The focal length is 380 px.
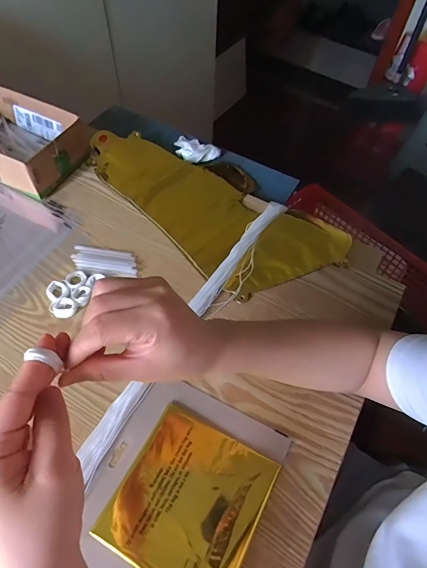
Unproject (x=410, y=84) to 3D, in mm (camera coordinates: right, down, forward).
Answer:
(1038, -1054, 1983)

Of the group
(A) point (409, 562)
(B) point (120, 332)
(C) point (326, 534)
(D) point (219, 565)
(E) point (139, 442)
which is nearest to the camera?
(B) point (120, 332)

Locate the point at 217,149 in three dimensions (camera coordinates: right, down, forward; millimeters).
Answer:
(7, -238, 667)

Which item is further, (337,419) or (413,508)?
(337,419)

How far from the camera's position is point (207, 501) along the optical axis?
36.6 centimetres

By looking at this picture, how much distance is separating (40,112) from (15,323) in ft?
1.183

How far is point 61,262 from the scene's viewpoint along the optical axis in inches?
20.36

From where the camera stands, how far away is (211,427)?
1.328ft

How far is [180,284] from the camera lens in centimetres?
50.9

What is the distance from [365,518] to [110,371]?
1.333 feet

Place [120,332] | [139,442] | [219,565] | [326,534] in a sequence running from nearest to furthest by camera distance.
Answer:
[120,332], [219,565], [139,442], [326,534]

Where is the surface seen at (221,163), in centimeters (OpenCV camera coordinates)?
(1.4, -21.2, 66.0)

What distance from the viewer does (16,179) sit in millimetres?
557

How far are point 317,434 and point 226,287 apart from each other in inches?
8.21

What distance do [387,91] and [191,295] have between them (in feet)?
6.698

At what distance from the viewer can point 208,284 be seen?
0.488 metres

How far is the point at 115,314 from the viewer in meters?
0.230

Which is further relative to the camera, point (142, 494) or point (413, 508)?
point (142, 494)

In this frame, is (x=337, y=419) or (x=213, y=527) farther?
(x=337, y=419)

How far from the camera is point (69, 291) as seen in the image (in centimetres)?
48.5

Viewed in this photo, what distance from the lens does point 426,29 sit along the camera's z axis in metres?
2.196

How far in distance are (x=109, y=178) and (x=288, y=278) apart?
1.102ft

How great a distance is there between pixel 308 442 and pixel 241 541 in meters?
0.116
